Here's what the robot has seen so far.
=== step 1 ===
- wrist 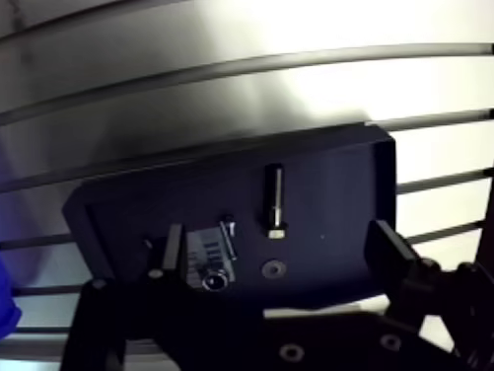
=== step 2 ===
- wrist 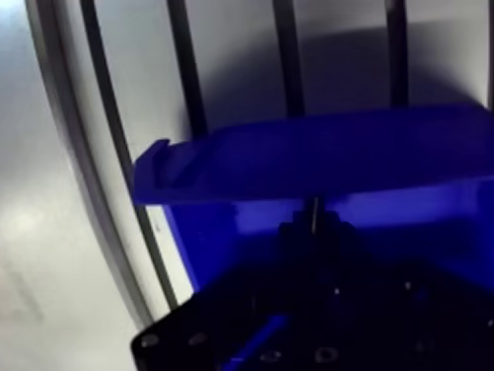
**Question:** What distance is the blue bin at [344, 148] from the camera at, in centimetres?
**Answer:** 13.5

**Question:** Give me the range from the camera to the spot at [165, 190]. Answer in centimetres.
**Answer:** 13.3

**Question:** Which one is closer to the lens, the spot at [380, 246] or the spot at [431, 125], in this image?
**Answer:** spot at [431, 125]

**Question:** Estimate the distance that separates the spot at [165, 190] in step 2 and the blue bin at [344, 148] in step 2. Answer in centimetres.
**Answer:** 6.6

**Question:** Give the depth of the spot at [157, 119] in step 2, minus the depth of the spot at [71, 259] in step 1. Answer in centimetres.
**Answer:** -7.4

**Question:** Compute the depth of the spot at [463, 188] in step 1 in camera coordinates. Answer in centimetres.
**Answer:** 27.1

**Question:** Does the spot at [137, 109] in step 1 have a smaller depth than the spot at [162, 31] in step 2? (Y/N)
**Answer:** N

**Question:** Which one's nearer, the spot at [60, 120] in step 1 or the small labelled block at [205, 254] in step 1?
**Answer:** spot at [60, 120] in step 1

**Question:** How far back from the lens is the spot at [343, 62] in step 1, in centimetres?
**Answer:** 22.3

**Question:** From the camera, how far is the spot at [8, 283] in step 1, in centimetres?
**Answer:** 26.7

